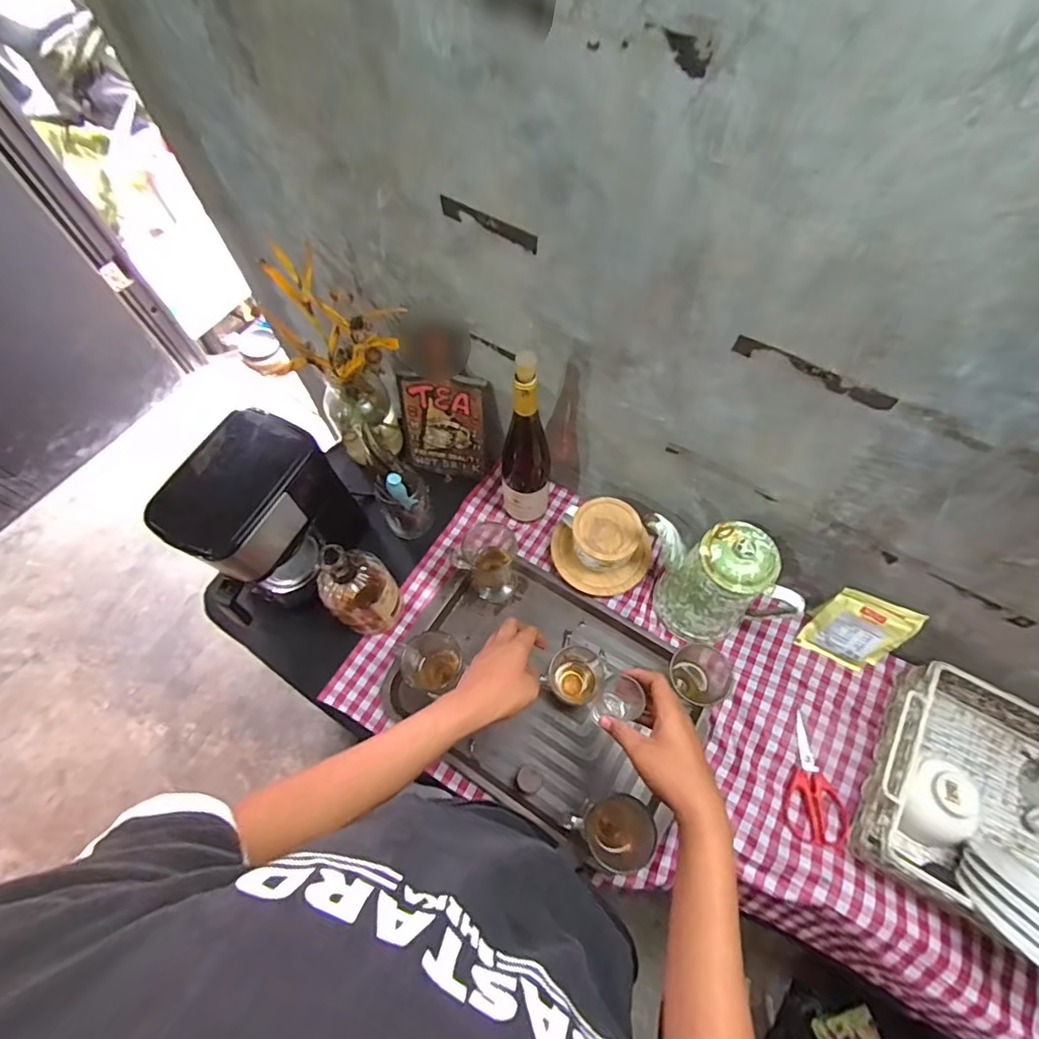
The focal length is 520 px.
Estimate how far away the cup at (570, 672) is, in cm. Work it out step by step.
Edge pixels: (589, 648), (561, 703)
Actual size: about 8.6 cm
Size in the image = sqrt((589 - 561)^2 + (703 - 648)^2) = 62 px
Depth = focal length * actual size / size in the image = 520 * 8.6 / 62 = 72.1 cm
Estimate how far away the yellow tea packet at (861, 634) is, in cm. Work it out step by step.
Edge pixels: (795, 643), (928, 618)
Actual size: about 18.3 cm
Size in the image = sqrt((928 - 795)^2 + (643 - 618)^2) = 135 px
Depth = focal length * actual size / size in the image = 520 * 18.3 / 135 = 70.5 cm
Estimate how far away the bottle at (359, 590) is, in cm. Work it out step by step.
Edge pixels: (359, 549), (359, 633)
Actual size: about 11.7 cm
Size in the image = 633 - 549 = 84 px
Depth = focal length * actual size / size in the image = 520 * 11.7 / 84 = 72.4 cm
